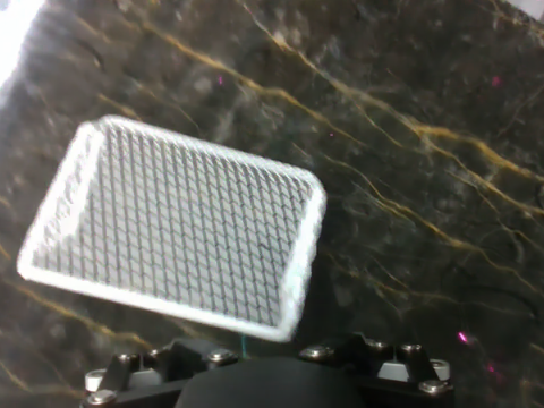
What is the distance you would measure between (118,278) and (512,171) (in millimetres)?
206

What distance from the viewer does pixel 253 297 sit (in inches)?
10.26

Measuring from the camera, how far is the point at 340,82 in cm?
24.9

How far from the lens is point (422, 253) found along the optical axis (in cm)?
26.3

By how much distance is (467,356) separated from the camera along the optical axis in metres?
0.271

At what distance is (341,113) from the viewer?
0.252 m

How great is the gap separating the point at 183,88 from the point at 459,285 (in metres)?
0.172

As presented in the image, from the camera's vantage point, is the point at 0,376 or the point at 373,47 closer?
the point at 373,47

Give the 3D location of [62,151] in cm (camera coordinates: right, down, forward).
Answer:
(-10.3, -2.6, 25.3)

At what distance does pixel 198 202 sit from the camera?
0.255m

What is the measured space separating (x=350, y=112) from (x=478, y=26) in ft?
0.241

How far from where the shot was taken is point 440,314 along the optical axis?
268 millimetres

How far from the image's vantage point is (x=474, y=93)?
25.1 centimetres

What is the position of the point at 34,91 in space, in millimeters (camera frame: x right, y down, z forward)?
(-114, -54, 248)

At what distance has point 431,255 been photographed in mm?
263

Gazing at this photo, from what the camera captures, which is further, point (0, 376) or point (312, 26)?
point (0, 376)

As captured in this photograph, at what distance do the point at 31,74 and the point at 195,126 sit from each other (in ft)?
0.267

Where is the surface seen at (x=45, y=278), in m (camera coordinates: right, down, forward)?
(-0.089, 0.029, 0.205)

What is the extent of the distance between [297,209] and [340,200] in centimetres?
2.3

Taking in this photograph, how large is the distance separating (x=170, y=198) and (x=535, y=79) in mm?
189

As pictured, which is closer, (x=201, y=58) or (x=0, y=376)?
(x=201, y=58)
